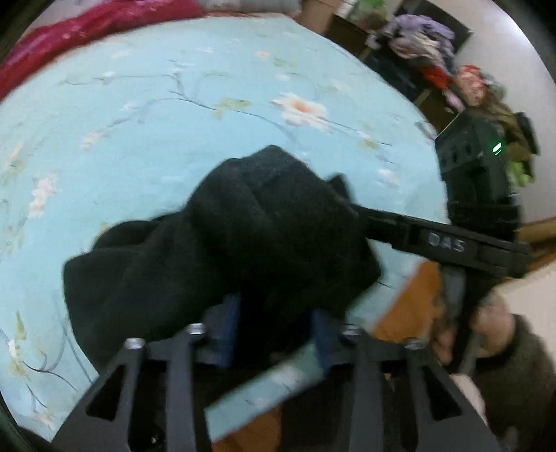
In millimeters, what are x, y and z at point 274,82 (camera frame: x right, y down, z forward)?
(0, -273, 321)

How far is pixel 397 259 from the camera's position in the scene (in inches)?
9.51

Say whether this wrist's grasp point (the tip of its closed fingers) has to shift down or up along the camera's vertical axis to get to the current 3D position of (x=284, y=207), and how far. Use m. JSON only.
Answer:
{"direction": "up", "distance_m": 0.047}

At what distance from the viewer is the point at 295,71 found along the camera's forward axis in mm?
368

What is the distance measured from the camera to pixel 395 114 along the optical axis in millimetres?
402

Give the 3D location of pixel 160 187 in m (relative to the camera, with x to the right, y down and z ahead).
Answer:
(-0.112, -0.044, 0.186)

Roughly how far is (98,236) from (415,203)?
1.374ft

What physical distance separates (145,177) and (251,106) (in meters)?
0.182

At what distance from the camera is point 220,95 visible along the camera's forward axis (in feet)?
0.880

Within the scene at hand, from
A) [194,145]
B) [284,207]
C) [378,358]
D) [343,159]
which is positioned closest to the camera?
[378,358]

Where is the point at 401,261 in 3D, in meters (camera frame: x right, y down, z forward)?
(0.165, 0.037, 0.242)

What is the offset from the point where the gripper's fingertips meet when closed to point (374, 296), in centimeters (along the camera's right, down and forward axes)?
(11.1, 3.5, 8.1)

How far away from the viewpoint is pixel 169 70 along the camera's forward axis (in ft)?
0.905

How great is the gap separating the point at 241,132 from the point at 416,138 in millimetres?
417

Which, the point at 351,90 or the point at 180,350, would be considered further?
the point at 351,90

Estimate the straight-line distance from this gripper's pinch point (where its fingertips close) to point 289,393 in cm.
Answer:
11.1

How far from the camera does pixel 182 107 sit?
239 millimetres

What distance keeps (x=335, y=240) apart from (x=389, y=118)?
0.440m

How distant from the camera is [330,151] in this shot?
0.269 metres

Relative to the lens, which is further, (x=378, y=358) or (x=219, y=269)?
(x=219, y=269)

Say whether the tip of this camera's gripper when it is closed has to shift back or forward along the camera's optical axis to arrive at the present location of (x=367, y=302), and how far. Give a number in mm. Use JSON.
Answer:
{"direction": "forward", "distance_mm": 76}

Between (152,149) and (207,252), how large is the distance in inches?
6.76

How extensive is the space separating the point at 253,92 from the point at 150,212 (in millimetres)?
250

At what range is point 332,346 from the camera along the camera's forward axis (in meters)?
0.072

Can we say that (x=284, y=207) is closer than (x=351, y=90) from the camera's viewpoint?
Yes

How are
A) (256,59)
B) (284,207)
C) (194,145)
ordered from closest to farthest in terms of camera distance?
1. (284,207)
2. (194,145)
3. (256,59)

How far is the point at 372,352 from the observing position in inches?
2.49
